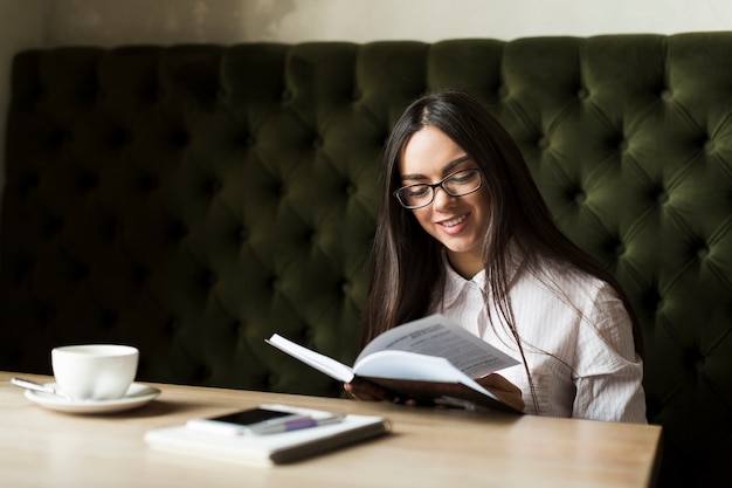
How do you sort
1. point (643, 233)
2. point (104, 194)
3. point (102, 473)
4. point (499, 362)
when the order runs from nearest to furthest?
point (102, 473), point (499, 362), point (643, 233), point (104, 194)

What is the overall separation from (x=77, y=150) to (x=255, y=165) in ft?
1.58

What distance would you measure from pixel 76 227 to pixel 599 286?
133 cm

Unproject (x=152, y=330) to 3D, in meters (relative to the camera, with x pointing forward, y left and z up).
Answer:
(2.27, 0.51, -0.21)

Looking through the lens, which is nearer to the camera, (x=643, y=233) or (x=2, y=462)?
(x=2, y=462)

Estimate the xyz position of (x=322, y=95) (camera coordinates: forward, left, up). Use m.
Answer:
(2.15, 0.10, 0.34)

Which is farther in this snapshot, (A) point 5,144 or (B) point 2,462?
(A) point 5,144

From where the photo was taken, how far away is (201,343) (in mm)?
2229

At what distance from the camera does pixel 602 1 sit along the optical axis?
2.14 m

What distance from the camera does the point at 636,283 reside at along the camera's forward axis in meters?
1.93

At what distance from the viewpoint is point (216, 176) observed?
2.24 m

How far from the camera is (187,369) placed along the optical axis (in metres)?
2.24

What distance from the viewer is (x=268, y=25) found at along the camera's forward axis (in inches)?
94.7

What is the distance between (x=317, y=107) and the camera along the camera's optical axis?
2158mm

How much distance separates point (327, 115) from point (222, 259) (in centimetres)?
42

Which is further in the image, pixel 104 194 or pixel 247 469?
pixel 104 194

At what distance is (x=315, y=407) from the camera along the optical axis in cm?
122

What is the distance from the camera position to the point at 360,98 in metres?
2.13

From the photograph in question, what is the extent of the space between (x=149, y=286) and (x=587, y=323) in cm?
113

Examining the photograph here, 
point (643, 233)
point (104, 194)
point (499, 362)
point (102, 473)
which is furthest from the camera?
point (104, 194)

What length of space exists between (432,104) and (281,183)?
1.85 feet

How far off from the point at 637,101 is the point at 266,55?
2.81 feet

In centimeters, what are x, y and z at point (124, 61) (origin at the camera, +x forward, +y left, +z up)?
(232, 59, 45)
